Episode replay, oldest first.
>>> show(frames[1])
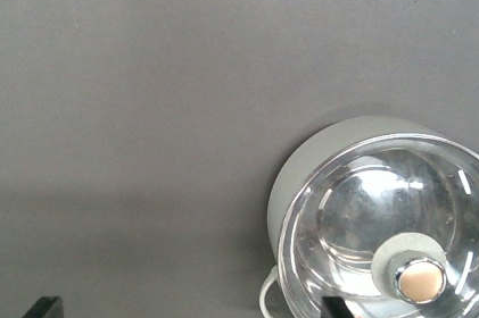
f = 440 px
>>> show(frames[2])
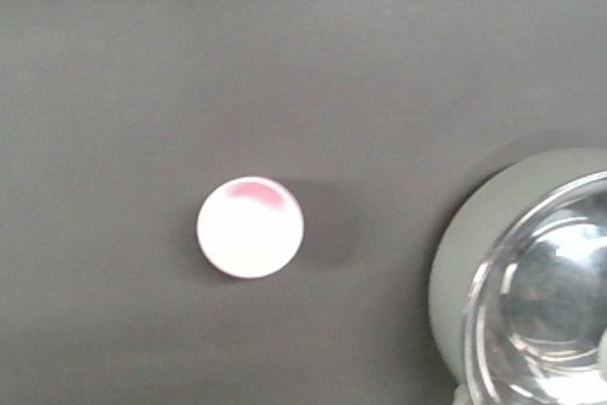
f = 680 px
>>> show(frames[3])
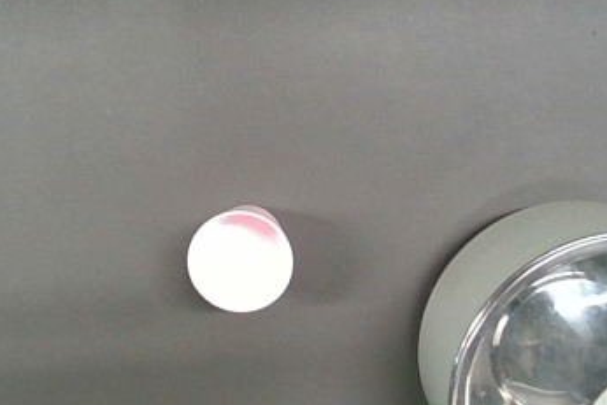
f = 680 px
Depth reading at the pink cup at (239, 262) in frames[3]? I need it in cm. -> 49.5
